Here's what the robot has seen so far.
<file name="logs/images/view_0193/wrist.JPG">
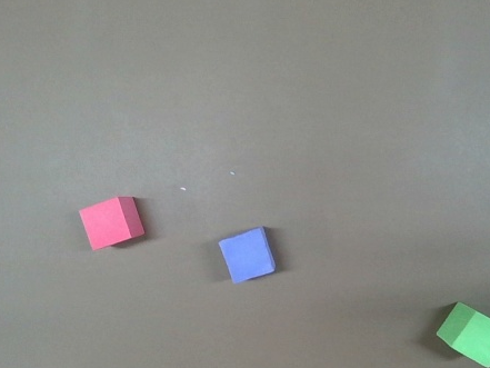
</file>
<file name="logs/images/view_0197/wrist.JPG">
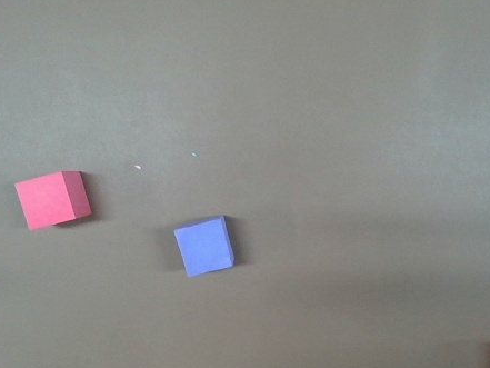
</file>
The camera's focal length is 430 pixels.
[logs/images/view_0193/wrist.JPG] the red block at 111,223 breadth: 7.5 centimeters
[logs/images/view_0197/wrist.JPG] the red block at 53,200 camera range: 52.2 centimeters
